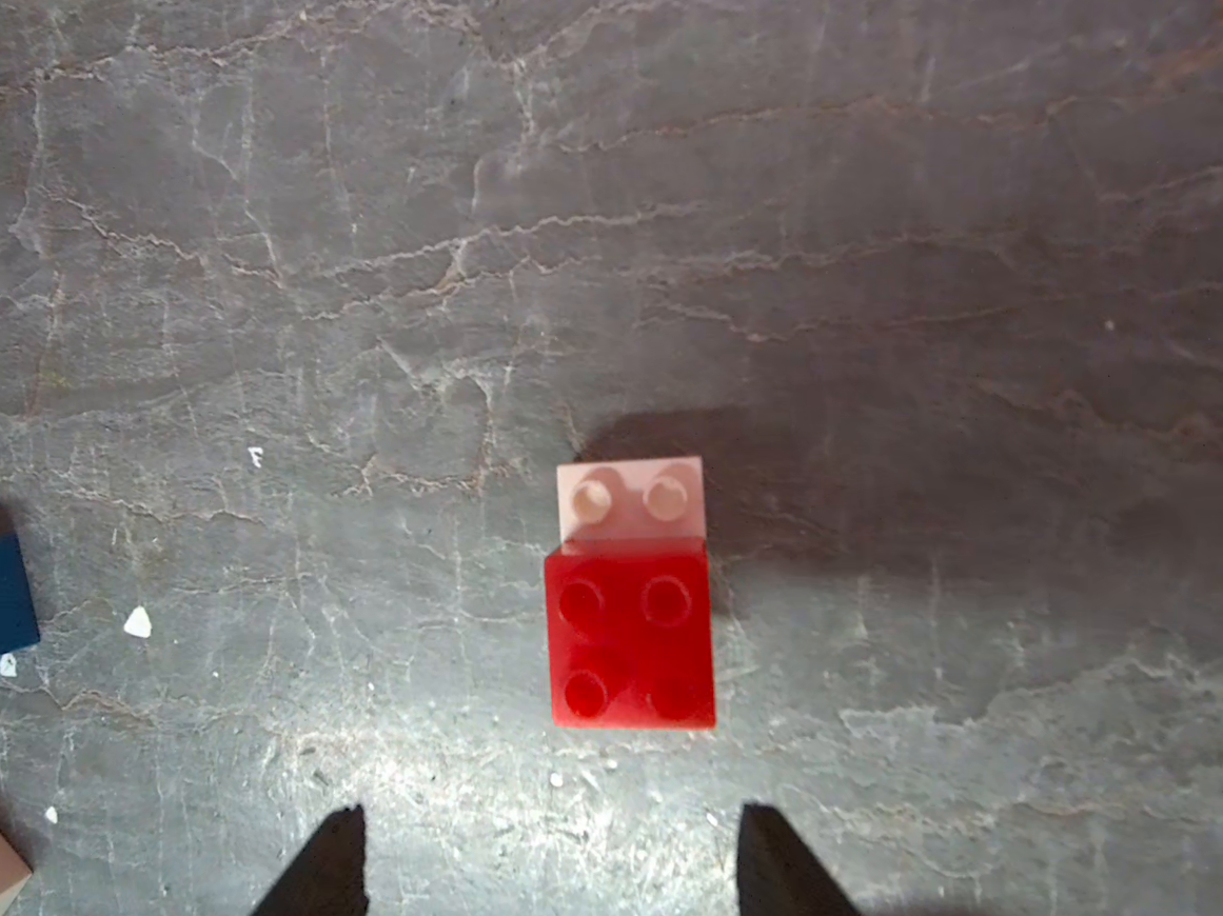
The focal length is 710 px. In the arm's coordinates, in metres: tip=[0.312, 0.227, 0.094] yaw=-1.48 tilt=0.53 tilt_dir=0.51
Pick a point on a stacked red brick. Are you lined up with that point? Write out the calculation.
Stacked red brick: pixel (630, 637)
Where the gripper would land: (597, 741)
Gap right in the image ≈ 0.007 m
Gap up in the image ≈ 0.019 m
Image right, in the arm's axes = (cos(yaw), sin(yaw)) = (cos(-1.48), sin(-1.48)) = (0.091, -0.996)
Image up, in the arm's axes = (-sin(yaw), cos(yaw)) = (0.996, 0.091)
Move = gap right * image right + gap up * image up = 0.007 * (0.091, -0.996) + 0.019 * (0.996, 0.091) = (0.020, -0.005) m
Goal = tip + move = (0.312, 0.227) + (0.020, -0.005) = (0.332, 0.222) m
Length of the move = sqrt(0.020^2 + (-0.005)^2) = 0.021 m
Lined up (within 0.02 m)? 0.021 >= 0.02, so no
